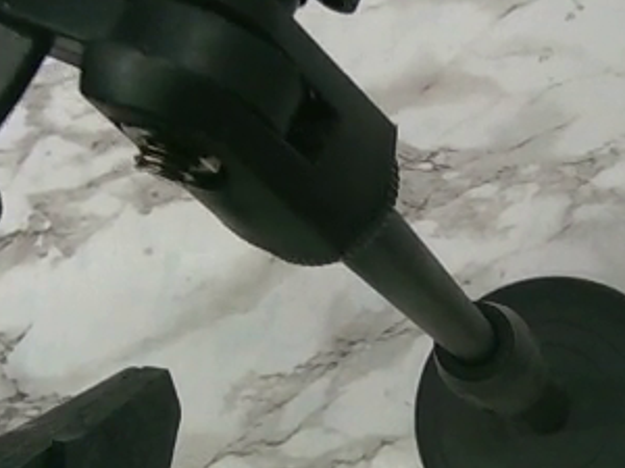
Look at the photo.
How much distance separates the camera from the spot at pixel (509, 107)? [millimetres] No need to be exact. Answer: Around 361 millimetres.
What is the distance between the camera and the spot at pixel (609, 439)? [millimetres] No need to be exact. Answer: 288 millimetres, roughly.
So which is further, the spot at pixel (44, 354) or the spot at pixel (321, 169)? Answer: The spot at pixel (44, 354) is the farther one.
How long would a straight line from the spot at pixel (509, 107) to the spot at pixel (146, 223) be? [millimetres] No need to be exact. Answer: Roughly 185 millimetres in a straight line.
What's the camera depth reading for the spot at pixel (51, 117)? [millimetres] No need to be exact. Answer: Depth: 464 millimetres.
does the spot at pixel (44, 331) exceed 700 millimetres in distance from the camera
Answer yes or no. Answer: no
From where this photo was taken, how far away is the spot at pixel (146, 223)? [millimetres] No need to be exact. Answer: I'd estimate 419 millimetres.
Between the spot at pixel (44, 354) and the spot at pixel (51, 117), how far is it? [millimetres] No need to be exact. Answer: Straight line: 130 millimetres.
